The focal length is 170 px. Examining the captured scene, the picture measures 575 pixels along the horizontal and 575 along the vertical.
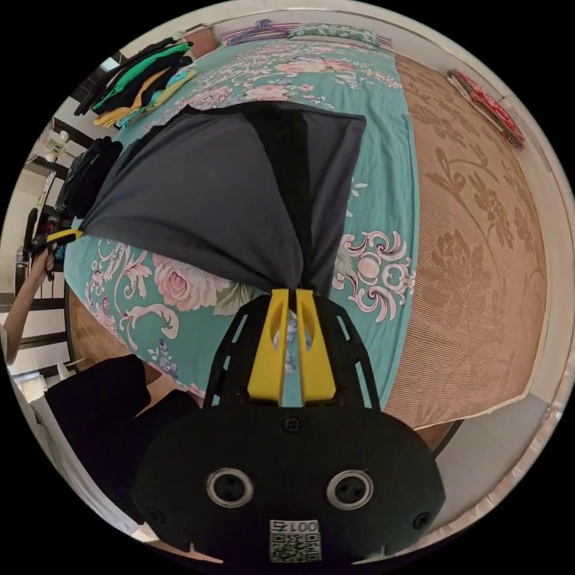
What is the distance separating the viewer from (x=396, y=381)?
231 mm

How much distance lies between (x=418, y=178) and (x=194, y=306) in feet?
1.666

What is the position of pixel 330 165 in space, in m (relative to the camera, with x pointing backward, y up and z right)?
(-0.237, 0.220, 0.071)

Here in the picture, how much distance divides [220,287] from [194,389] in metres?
0.202

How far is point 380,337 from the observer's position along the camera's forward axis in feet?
0.794

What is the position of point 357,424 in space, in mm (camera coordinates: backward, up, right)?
(-43, -44, 23)

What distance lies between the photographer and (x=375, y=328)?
24.4 cm

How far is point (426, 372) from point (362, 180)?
0.374 meters

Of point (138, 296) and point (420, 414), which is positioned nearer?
point (420, 414)

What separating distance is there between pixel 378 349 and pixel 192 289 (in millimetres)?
332

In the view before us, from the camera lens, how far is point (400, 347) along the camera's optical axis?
237 millimetres

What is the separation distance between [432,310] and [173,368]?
49.7cm

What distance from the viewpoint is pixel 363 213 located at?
254 mm

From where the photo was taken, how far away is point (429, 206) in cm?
23.7

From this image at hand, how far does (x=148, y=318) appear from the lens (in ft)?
0.893

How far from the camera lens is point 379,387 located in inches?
9.11

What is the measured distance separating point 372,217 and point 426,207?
133 mm

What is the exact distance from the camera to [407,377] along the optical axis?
231 millimetres

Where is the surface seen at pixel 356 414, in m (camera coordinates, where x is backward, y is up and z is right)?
(-0.046, -0.041, 0.023)
